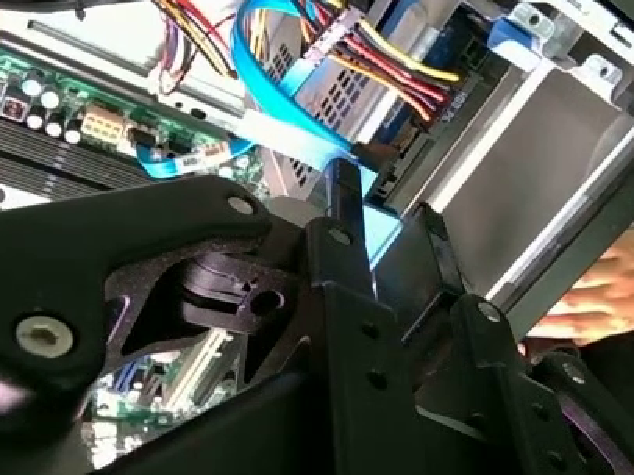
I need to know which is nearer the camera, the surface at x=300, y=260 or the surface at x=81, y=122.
the surface at x=300, y=260
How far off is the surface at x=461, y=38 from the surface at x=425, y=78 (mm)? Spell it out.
nineteen millimetres
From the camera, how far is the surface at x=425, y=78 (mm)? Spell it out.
one hundred ninety-three millimetres
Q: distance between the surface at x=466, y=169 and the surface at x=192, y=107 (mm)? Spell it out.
one hundred seventy-seven millimetres
